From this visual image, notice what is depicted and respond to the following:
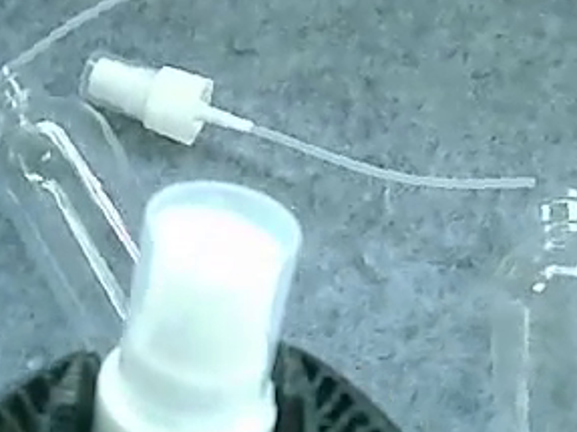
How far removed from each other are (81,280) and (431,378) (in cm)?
11.5

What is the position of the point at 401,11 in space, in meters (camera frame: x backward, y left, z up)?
(-0.330, -0.040, 0.073)

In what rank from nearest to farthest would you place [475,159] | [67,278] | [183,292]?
[183,292] < [67,278] < [475,159]

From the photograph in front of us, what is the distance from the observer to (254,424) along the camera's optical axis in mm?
117

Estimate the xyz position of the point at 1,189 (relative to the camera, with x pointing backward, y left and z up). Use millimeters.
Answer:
(-295, 96, 9)

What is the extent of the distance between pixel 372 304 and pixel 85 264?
0.308 feet

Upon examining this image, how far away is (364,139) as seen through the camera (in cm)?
31.3

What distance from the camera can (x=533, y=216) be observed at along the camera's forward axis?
311mm

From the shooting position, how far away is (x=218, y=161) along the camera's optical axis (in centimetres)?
30.6

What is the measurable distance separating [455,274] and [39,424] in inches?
8.30

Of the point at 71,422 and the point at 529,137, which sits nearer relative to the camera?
the point at 71,422

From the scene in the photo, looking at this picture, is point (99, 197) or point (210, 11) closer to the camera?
point (99, 197)

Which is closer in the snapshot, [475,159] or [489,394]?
[489,394]

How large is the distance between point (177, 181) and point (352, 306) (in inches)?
2.78

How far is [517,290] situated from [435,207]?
37mm

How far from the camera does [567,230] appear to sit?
1.020 feet

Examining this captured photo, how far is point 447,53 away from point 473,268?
7.8 cm

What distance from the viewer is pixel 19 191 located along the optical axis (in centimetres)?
29.5

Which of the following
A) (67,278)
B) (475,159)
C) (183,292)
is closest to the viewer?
(183,292)

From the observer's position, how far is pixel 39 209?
294 mm

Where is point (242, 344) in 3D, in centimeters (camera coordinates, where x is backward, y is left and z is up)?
(-11.3, 0.6, -1.6)

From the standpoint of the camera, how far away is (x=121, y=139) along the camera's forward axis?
0.998 feet

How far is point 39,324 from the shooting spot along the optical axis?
11.15 inches
